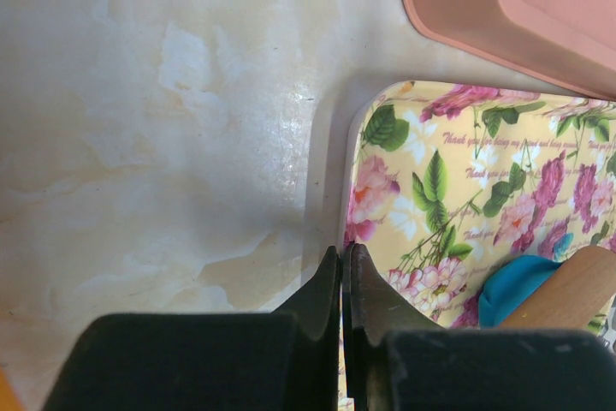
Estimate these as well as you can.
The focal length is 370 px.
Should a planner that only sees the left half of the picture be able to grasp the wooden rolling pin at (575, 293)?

No

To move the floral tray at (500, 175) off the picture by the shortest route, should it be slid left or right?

Right

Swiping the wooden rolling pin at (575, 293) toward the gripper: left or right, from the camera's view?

Left

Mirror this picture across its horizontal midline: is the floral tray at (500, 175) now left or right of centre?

Right

